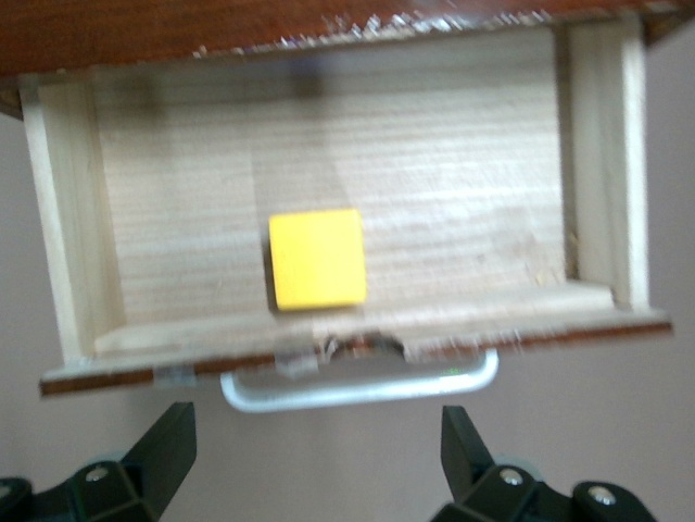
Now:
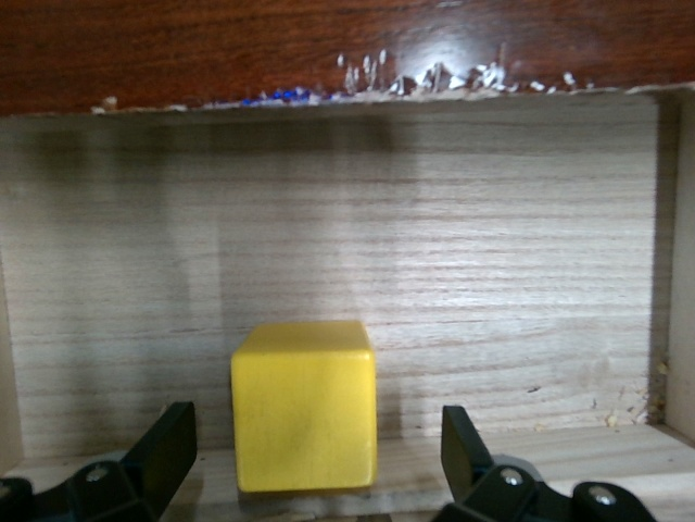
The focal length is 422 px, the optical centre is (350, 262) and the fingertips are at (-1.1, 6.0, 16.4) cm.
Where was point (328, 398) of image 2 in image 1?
[332, 243]
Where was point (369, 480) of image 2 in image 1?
[363, 298]
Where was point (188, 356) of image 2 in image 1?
[234, 245]
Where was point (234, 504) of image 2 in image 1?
[273, 326]
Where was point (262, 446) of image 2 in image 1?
[291, 275]
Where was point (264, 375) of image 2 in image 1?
[289, 230]
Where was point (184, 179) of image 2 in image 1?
[226, 121]
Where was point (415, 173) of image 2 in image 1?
[384, 107]
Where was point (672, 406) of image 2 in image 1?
[583, 263]
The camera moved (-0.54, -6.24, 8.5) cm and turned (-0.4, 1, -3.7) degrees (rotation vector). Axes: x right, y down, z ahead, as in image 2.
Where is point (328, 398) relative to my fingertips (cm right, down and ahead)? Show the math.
Same point in image 1: (332, 243)
Lens distortion: small
Without the rotation = (332, 243) rotated by (0.4, -1, 3.7) degrees = (326, 239)
Shift in y = 239 - 398 = -159 px
Pixels from centre = 239 - 262 = -23 px
Depth = (focal length * move down - pixels from centre * move ahead) / shift = (422 * (-6.24) - (-23) * 8.5) / (-159) = (-2633.28 - (-195.5)) / (-159) = -2437.78 / (-159) = 15.3 cm
Right of the camera = (x - centre x) * depth / focal length = (328 - 350) * 15.3 / 422 = -0.8 cm
Down from the camera = (y - centre y) * depth / focal length = (398 - 262) * 15.3 / 422 = 4.9 cm
Offset = (right, down, depth) - fingertips = (-0.8, 4.9, 15.3) - (-1.1, 6.0, 16.4) = (0.3, -1.1, -1.1) cm
Would the fingertips close on that exact spot? maybe
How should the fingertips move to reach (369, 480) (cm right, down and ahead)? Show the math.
Same point in image 1: (363, 298)
Lens distortion: small
Without the rotation = (363, 298) rotated by (0.4, -1, 3.7) degrees = (353, 296)
Shift in y = 296 - 480 = -184 px
Pixels from centre = 296 - 262 = 34 px
Depth = (focal length * move down - pixels from centre * move ahead) / shift = (422 * (-6.24) - 34 * 8.5) / (-184) = (-2633.28 - 289) / (-184) = -2922.28 / (-184) = 15.9 cm
Right of the camera = (x - centre x) * depth / focal length = (369 - 350) * 15.9 / 422 = 0.7 cm
Down from the camera = (y - centre y) * depth / focal length = (480 - 262) * 15.9 / 422 = 8.2 cm
Offset = (right, down, depth) - fingertips = (0.7, 8.2, 15.9) - (-1.1, 6.0, 16.4) = (1.8, 2.2, -0.5) cm
Would the fingertips close on that exact spot? no
